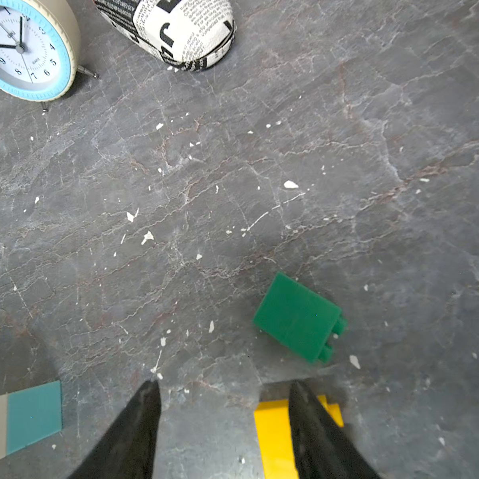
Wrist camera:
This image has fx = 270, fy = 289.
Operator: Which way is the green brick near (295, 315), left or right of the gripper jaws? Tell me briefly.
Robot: It's right for the green brick near (295, 315).
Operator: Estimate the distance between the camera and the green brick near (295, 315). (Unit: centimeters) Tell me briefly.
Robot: Looks like 15 centimetres.
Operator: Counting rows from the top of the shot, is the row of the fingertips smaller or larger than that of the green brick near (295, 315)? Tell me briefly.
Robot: The row number is larger for the fingertips.
